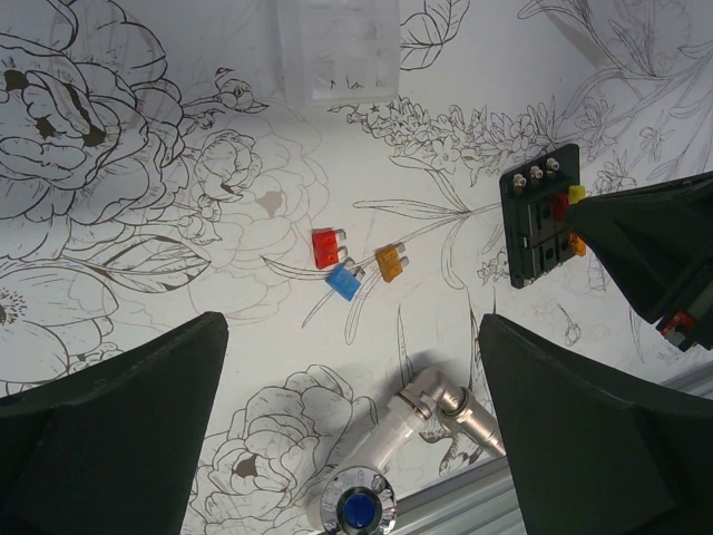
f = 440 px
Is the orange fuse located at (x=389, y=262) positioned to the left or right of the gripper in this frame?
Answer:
right
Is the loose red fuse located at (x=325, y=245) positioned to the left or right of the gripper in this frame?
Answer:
left
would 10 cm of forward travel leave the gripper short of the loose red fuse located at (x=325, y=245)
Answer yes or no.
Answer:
no
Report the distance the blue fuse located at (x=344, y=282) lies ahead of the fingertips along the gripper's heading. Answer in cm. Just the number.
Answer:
6.7
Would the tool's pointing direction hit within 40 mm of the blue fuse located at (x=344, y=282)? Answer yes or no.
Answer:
no
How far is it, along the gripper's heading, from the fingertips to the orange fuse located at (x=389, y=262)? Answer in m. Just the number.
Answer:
0.082
